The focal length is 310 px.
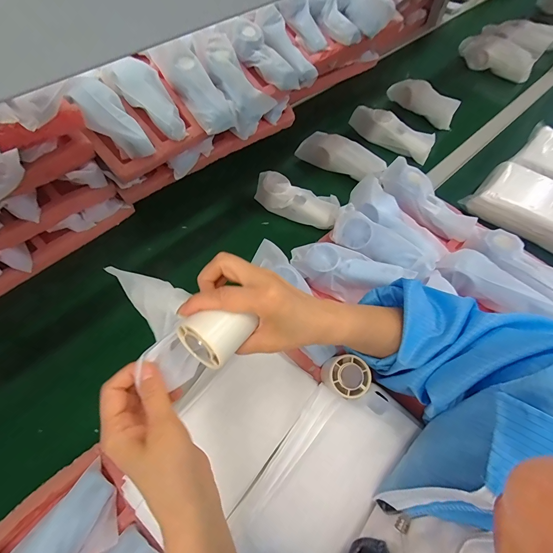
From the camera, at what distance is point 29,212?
49.5 cm

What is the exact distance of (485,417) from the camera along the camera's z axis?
25.7 centimetres

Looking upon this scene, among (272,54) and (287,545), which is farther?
(272,54)

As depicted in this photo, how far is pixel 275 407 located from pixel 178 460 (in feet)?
0.611

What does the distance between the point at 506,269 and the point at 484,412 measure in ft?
1.017

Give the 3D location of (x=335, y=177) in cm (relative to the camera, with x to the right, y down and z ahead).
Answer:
(13.8, -23.1, 71.6)

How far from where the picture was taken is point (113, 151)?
0.540m

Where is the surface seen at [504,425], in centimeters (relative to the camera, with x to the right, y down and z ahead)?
(16.9, 11.1, 22.6)

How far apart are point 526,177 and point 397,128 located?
285mm

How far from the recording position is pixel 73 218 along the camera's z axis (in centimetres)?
55.5

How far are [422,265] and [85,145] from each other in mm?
595

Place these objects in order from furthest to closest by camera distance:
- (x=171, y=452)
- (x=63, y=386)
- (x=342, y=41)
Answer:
(x=342, y=41) → (x=63, y=386) → (x=171, y=452)

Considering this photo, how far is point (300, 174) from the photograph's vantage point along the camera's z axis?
2.463 ft

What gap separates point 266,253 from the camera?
485 millimetres

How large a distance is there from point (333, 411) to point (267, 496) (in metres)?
0.126

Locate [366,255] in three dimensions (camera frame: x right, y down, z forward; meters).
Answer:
(0.149, -0.035, 0.506)

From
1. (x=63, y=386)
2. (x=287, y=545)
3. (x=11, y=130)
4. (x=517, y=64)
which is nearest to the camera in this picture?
(x=287, y=545)

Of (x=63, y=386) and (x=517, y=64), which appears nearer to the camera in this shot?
(x=63, y=386)

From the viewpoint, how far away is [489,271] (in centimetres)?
47.6

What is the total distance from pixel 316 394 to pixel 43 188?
1.854 feet

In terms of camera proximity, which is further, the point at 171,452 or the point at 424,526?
the point at 424,526

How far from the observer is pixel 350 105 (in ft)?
3.191

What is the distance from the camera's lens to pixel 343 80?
935mm
